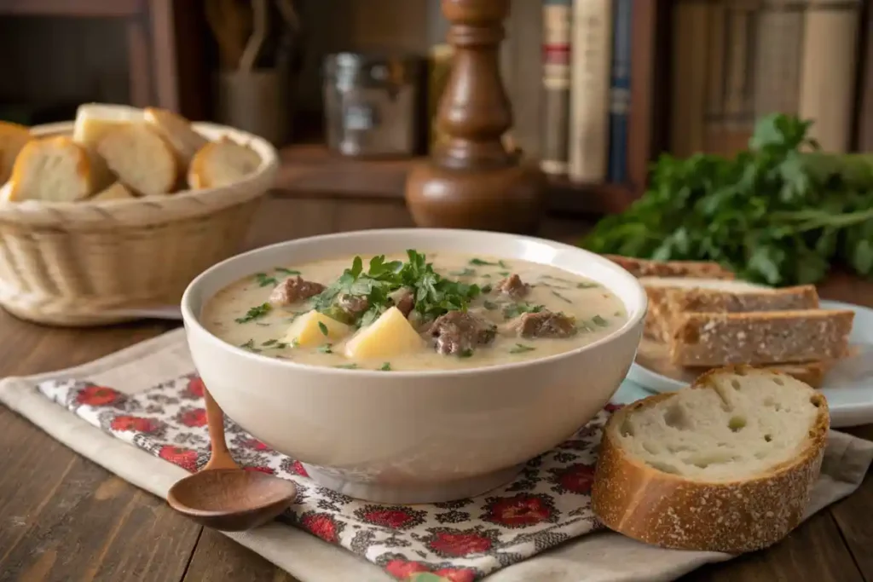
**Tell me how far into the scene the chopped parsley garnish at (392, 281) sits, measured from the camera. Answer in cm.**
65.8

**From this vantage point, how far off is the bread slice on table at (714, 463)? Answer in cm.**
62.4

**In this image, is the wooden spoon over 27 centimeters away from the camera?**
Yes

